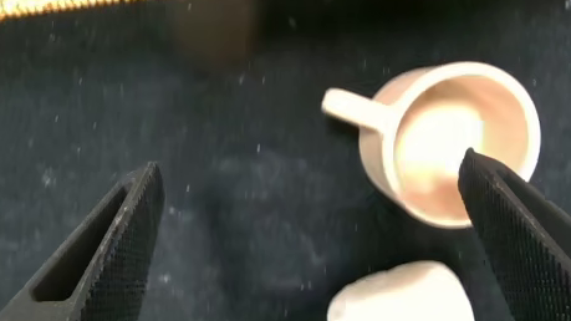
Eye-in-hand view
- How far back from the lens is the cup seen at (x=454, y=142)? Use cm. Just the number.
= 16.1
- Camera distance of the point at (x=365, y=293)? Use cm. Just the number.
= 16.4
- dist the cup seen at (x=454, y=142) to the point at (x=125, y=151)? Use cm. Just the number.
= 13.2
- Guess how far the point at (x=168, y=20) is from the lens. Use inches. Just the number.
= 6.2
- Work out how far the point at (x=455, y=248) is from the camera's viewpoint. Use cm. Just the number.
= 18.1
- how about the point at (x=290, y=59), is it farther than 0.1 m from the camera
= yes
